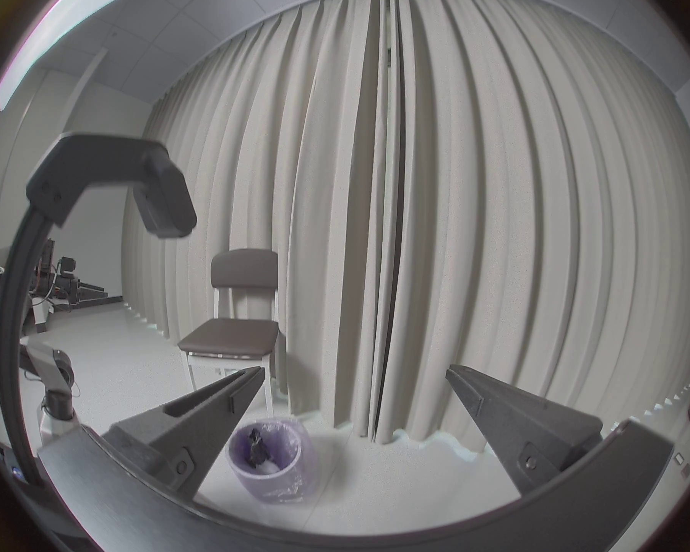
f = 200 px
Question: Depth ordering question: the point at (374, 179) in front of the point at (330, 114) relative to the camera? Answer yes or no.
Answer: Yes.

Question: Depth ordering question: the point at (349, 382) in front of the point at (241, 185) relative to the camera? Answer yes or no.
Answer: Yes.

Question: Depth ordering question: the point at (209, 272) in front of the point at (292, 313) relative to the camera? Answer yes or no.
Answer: No.

